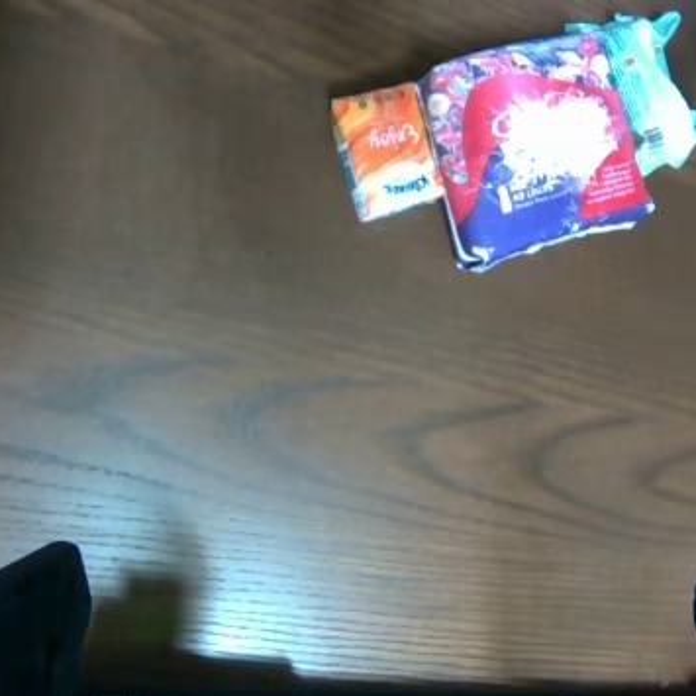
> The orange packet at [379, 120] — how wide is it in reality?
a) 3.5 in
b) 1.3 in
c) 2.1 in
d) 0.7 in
c) 2.1 in
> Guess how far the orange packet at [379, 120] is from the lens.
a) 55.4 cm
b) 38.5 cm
b) 38.5 cm
